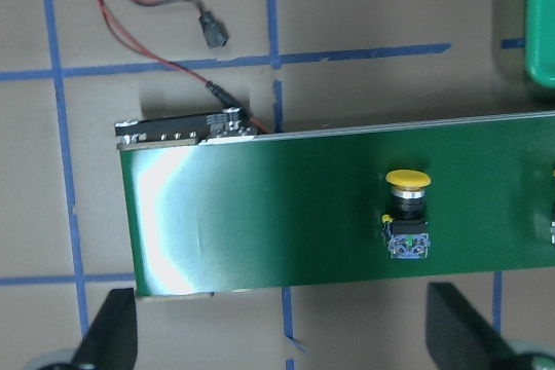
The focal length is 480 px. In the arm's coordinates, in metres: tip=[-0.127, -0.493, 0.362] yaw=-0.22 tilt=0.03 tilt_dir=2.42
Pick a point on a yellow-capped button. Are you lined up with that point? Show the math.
Yellow-capped button: pixel (403, 179)
Where the gripper would land: (263, 154)
Gap right in the picture: about 0.128 m
Gap up in the picture: about -0.023 m
Picture right, in the arm's axes = (cos(yaw), sin(yaw)) = (cos(-0.22), sin(-0.22)) = (0.976, -0.218)
Picture up, in the arm's axes = (-sin(yaw), cos(yaw)) = (0.218, 0.976)
Move = gap right * picture right + gap up * picture up = 0.128 * (0.976, -0.218) + (-0.023) * (0.218, 0.976) = (0.120, -0.050) m
Goal = tip + move = (-0.127, -0.493) + (0.120, -0.050) = (-0.007, -0.543) m
Length of the move = sqrt(0.120^2 + (-0.050)^2) = 0.130 m
Lined up (within 0.02 m)? 0.130 >= 0.02, so no
